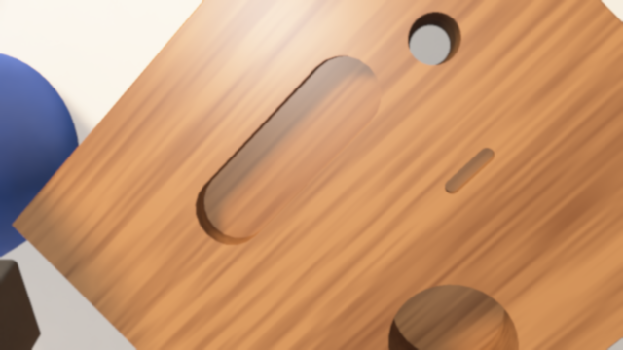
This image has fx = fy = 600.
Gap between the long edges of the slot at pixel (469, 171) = 0.4 centimeters
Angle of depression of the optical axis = 76 degrees
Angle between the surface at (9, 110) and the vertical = 3 degrees
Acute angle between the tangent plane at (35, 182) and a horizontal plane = 86 degrees
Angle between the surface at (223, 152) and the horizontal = 0 degrees
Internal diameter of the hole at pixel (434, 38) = 1.4 centimeters
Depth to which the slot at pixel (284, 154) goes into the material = 0.8 centimeters
